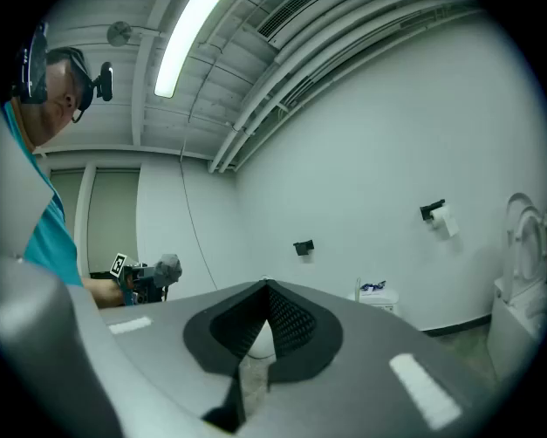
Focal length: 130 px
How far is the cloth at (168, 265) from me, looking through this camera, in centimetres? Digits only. 25.6
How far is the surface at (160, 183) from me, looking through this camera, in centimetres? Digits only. 147.4
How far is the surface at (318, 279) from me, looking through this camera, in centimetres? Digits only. 124.8
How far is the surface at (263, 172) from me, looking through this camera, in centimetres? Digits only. 176.3
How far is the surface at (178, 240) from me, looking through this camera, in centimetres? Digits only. 148.5
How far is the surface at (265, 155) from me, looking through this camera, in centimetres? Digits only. 172.2
